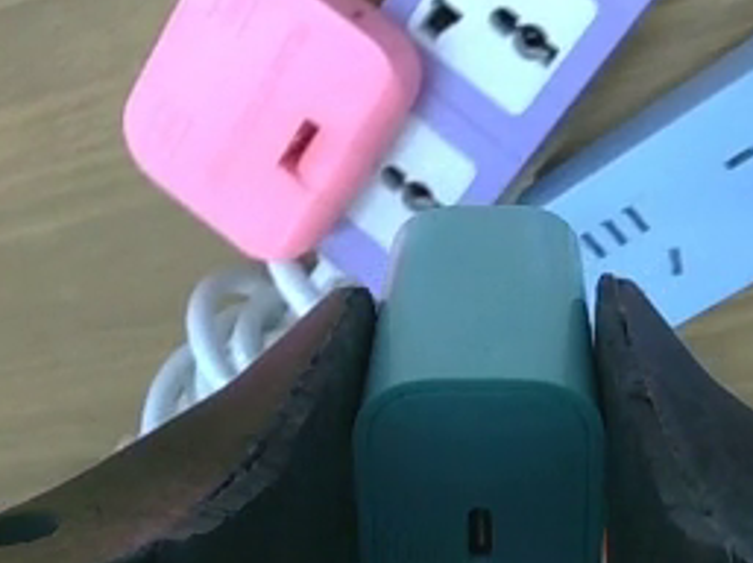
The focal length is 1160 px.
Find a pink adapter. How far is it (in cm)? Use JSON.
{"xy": [271, 101], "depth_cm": 26.3}
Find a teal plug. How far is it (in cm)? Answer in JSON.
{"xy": [479, 438], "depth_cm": 12.5}
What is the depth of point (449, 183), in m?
0.28
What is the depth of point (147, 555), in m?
0.07
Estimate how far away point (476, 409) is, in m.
0.12
